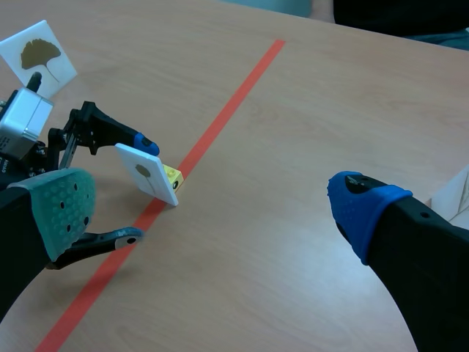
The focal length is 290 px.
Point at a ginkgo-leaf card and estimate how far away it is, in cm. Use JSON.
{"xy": [33, 50], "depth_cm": 43.5}
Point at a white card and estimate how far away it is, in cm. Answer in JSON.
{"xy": [145, 168], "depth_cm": 31.1}
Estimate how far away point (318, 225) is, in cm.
33.2
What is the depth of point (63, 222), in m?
0.091
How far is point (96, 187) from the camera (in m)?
0.377
